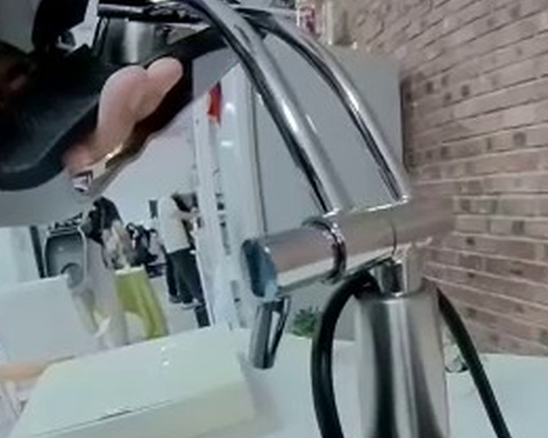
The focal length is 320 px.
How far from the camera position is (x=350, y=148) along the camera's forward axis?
3.382ft

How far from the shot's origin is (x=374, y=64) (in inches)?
41.49

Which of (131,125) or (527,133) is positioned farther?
(527,133)

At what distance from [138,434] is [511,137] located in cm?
99.8

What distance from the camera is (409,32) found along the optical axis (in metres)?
1.11

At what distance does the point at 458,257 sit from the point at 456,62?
64.9 centimetres

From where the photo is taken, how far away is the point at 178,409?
375 millimetres

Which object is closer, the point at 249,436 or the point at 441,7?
the point at 249,436

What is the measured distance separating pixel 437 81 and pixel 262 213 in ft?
2.37

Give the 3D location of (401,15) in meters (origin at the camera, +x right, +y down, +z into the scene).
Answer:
(0.425, -0.831, 1.149)

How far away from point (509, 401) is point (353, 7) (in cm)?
181.4

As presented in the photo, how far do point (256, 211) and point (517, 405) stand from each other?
0.81 meters

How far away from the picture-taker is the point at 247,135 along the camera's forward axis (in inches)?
37.65

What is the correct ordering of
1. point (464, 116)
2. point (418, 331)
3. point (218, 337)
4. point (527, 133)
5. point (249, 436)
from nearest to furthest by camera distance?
point (418, 331) → point (249, 436) → point (218, 337) → point (527, 133) → point (464, 116)

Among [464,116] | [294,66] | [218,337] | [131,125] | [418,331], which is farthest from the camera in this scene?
[294,66]

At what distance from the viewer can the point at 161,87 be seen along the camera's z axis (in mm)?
125

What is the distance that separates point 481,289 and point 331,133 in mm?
687

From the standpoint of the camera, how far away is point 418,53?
41.92 inches

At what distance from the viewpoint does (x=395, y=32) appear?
1199 mm

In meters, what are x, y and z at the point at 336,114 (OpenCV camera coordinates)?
(0.179, -0.334, 1.020)

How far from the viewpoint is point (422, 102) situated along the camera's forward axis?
3.481 ft

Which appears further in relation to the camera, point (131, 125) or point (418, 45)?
point (418, 45)

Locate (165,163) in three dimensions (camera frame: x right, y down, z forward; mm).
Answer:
(-1723, -890, 5458)
